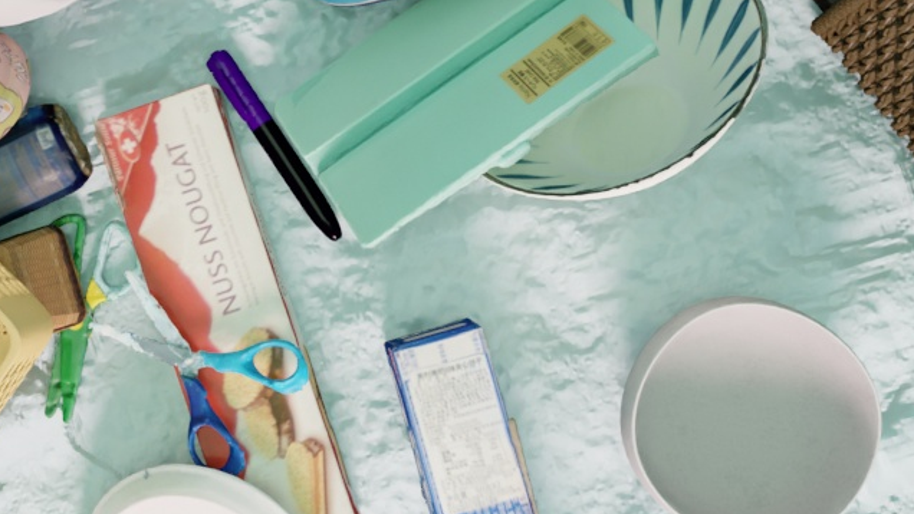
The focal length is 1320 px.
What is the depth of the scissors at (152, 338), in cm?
73.8
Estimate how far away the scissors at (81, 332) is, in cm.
78.8
